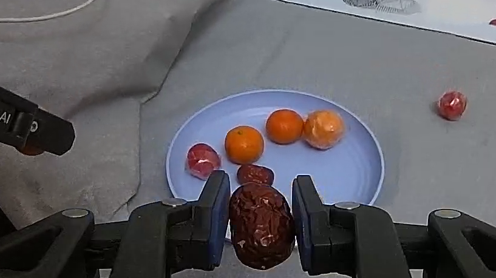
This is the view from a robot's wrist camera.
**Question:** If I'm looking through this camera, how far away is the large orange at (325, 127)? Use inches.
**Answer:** 17.0 inches or so.

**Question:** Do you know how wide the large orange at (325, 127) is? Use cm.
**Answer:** 3.8 centimetres or so.

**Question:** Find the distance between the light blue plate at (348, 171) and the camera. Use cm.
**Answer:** That's 42.0 centimetres.

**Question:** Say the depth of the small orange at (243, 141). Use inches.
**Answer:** Somewhere near 16.7 inches.

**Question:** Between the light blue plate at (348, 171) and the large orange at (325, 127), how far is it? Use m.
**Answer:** Roughly 0.048 metres.

